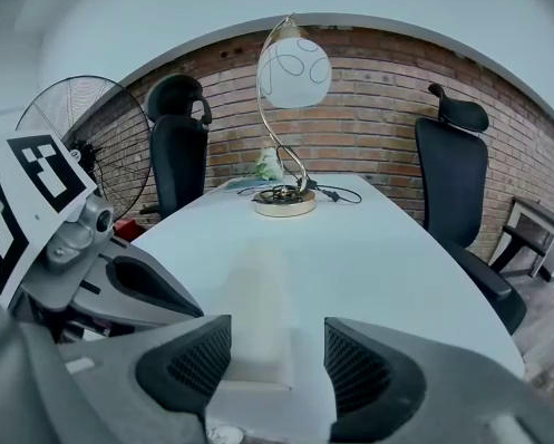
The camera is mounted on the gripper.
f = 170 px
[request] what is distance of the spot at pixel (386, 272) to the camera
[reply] Estimated at 0.180 metres.
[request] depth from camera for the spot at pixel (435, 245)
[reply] I'd say 0.212 metres.
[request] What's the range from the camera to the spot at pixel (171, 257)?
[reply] It's 0.245 metres away.
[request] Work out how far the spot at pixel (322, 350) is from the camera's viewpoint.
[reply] Estimated at 0.110 metres.
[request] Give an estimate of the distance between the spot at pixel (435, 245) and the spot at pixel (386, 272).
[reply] Looks like 0.129 metres.
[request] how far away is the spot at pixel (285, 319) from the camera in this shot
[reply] 0.142 metres from the camera.
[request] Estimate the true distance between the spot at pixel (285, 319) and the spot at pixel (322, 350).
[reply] roughly 0.044 metres
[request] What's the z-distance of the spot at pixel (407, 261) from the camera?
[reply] Maybe 0.192 metres.
